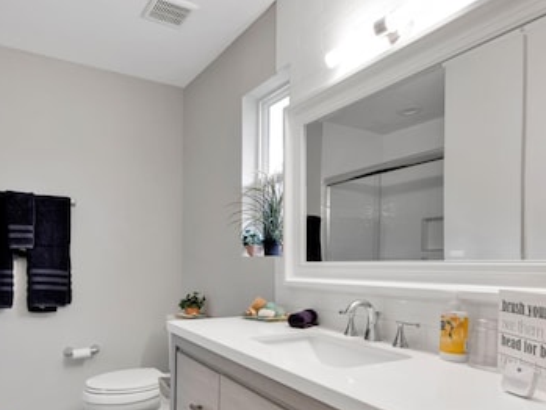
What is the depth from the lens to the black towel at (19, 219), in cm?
232.6
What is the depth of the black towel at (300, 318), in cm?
156.2
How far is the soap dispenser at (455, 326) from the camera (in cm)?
106.2
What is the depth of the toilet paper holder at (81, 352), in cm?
252.0
